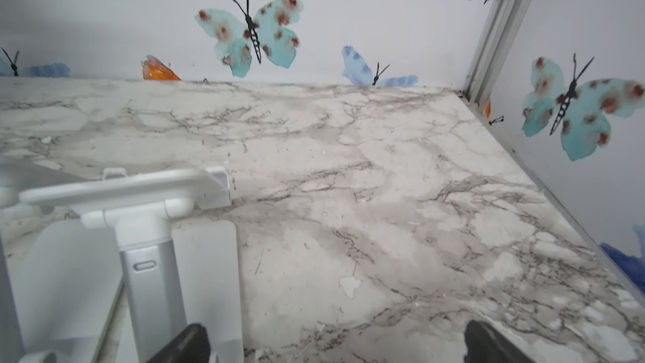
Which way should I jog the tool to line it up with the partly phone stand at pixel (29, 325), left or right?
a: left
b: right
=> a
How far forward along the approach axis does the partly phone stand at pixel (29, 325) sit relative to the gripper's fingertips?
a: 46 mm
b: 92 mm
c: 187 mm
=> a
